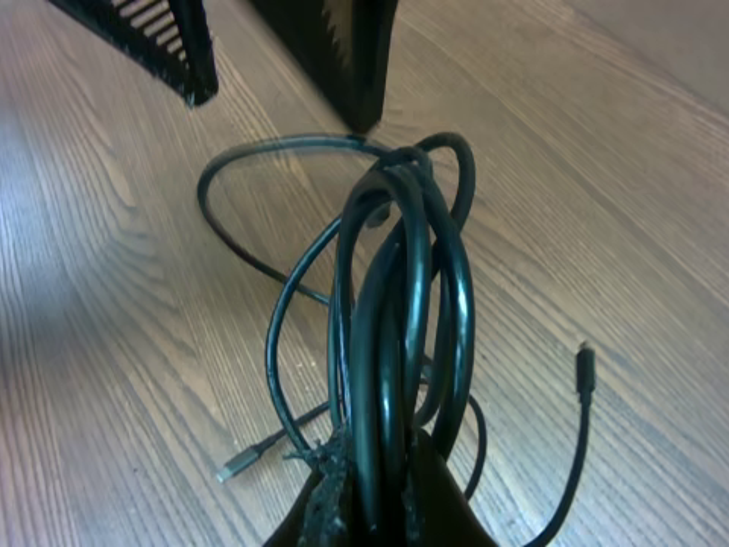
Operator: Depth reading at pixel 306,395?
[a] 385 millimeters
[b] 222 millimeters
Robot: [a]
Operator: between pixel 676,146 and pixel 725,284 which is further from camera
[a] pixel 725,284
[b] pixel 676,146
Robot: [b]
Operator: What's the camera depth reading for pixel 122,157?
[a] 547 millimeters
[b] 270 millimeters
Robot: [a]
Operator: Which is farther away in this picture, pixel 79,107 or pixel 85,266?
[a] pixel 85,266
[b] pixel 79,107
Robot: [b]
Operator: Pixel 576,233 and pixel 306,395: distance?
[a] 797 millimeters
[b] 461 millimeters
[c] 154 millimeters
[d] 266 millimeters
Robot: [d]
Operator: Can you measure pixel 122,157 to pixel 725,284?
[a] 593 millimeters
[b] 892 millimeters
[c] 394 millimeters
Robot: [a]
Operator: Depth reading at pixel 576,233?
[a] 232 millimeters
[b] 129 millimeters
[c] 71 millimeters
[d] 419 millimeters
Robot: [d]
